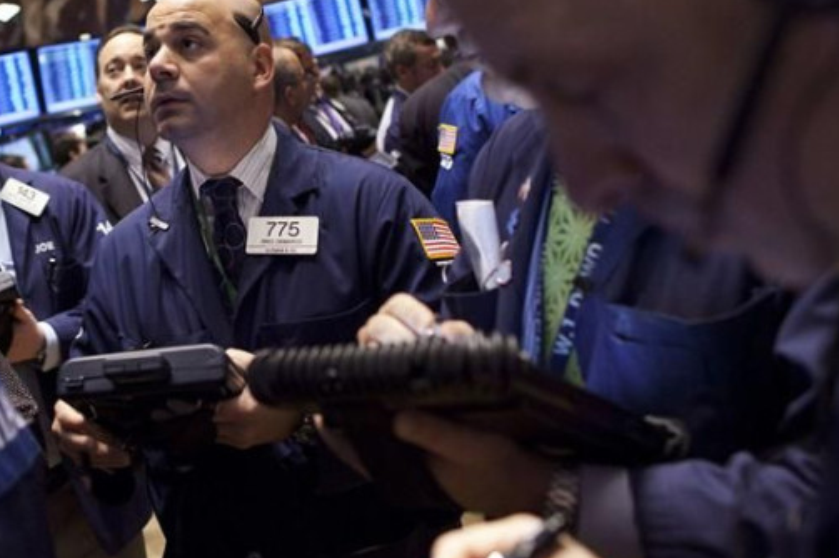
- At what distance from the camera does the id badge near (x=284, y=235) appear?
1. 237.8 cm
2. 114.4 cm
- 1
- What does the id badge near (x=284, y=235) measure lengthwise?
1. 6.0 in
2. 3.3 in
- 2
